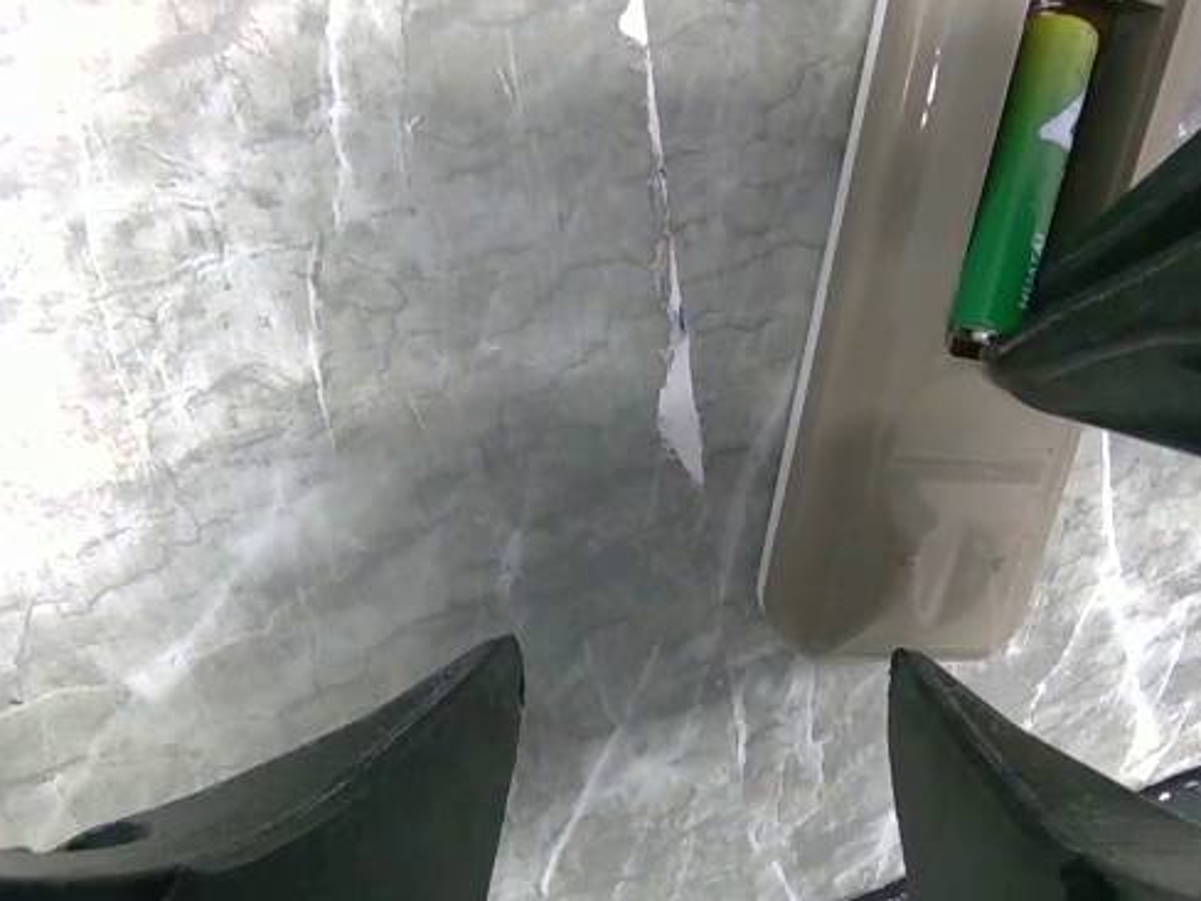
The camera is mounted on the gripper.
- Give an estimate of the overall length of the green battery. In centimeters, please.
- Estimated 4.4cm.
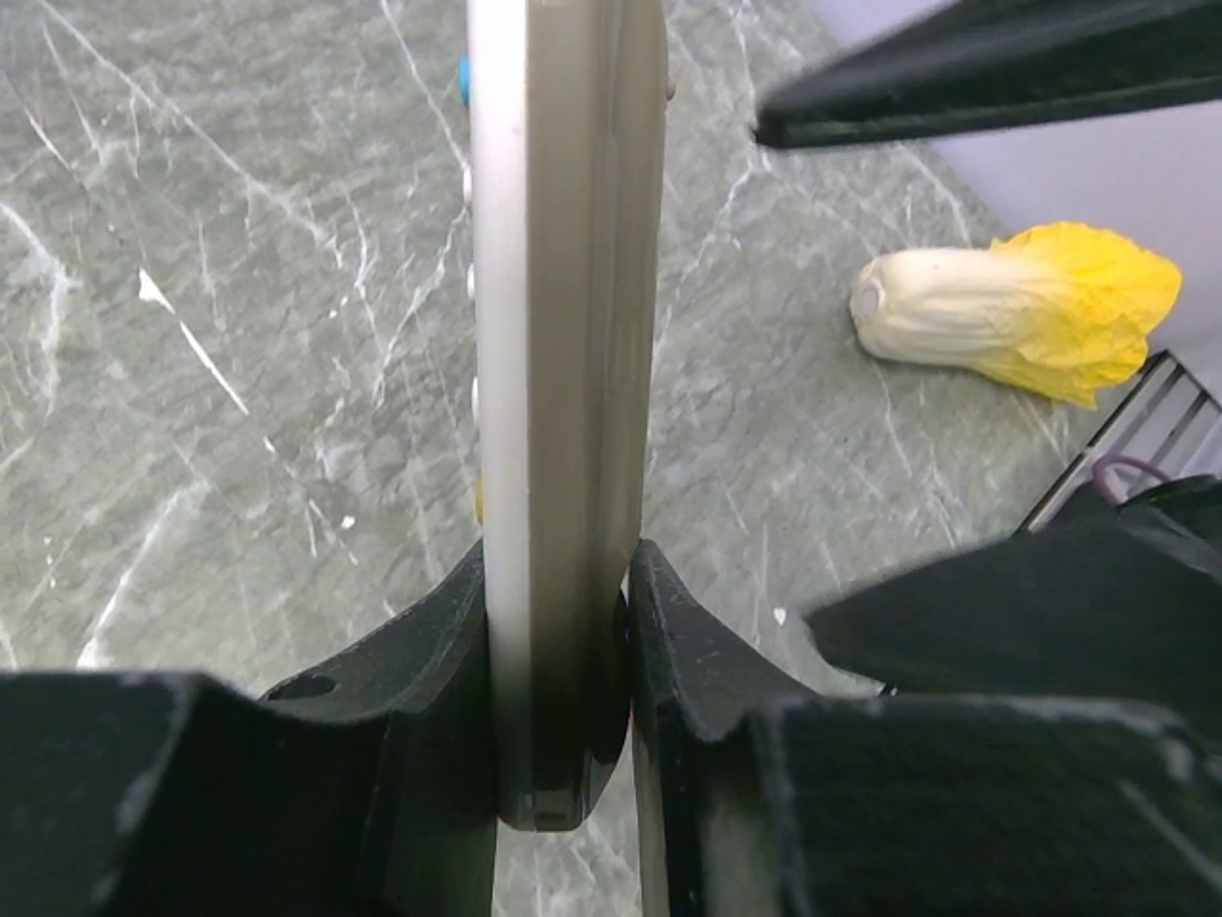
- Give an estimate of the overall length of the yellow leafy vegetable at column 1051, row 310. In centimeters, please.
- Estimated 19.1cm.
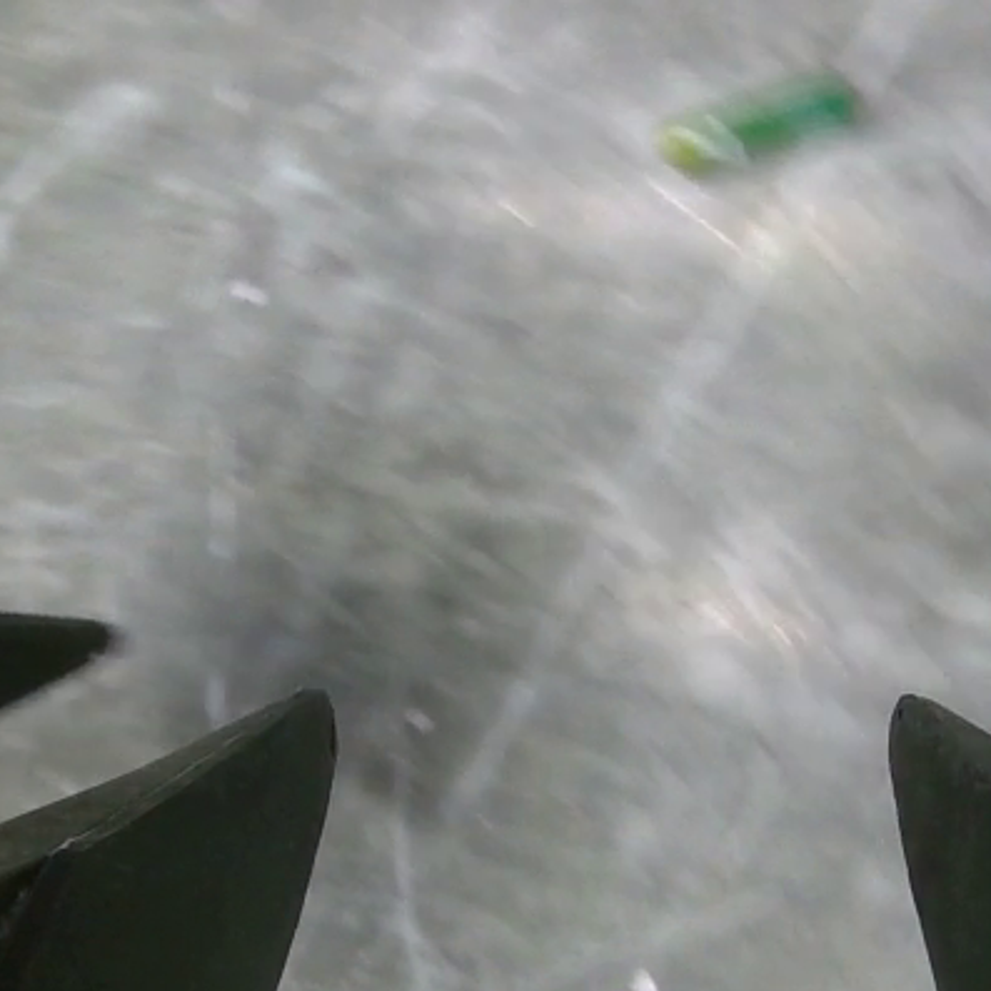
- Give an estimate of the overall length of the battery. In centimeters, please.
- Estimated 4.8cm.
